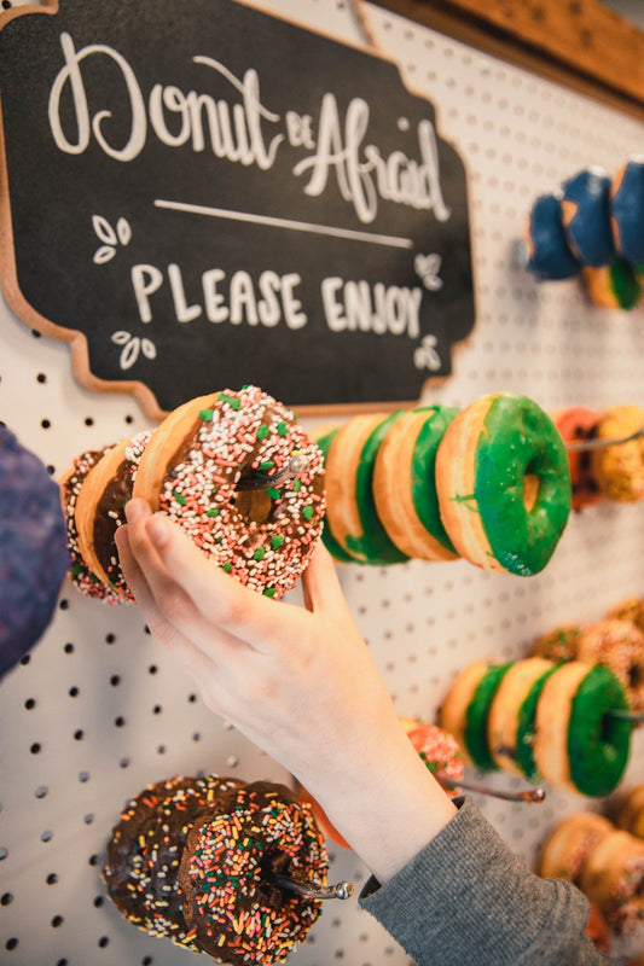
the depth at the metal peg hook at pixel (493,793)?
A: 21.4 inches
B: 12.7 inches
C: 61.0 inches
D: 36.1 inches
=> A
I want to know how far the metal peg hook at pixel (493,793) is from the blue glazed donut at pixel (589,216).
A: 17.3 inches
B: 8.5 inches
C: 35.2 inches
D: 4.2 inches
=> A
Width of the donut at pixel (239,486) please.
A: 8.0 inches
B: 1.7 inches
C: 3.6 inches
D: 0.8 inches
=> C
